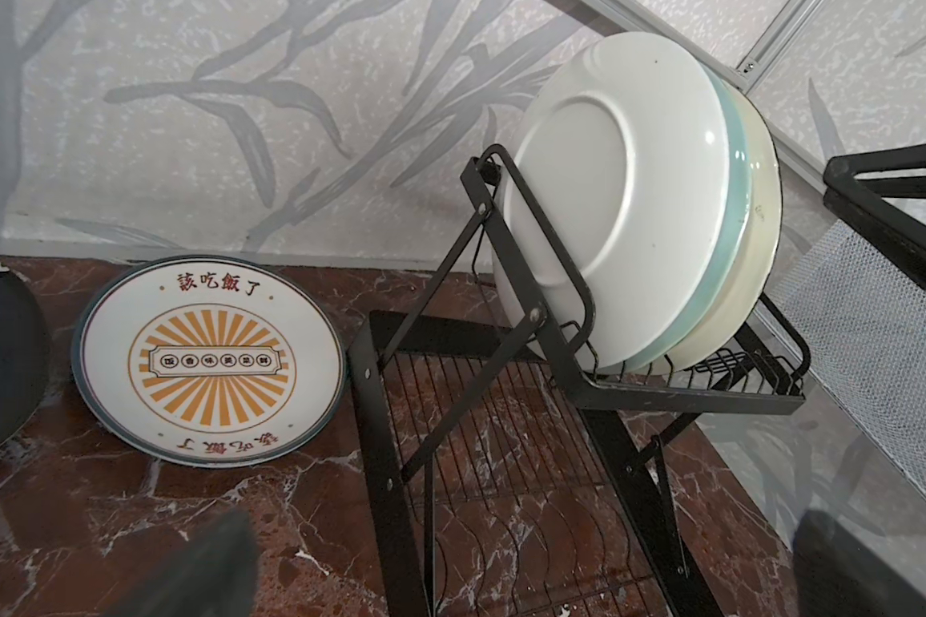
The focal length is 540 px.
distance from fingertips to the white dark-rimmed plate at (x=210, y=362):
44.0 cm
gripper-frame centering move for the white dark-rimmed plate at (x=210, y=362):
25.6 cm left and 20.0 cm down
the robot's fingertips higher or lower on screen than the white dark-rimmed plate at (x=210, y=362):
lower
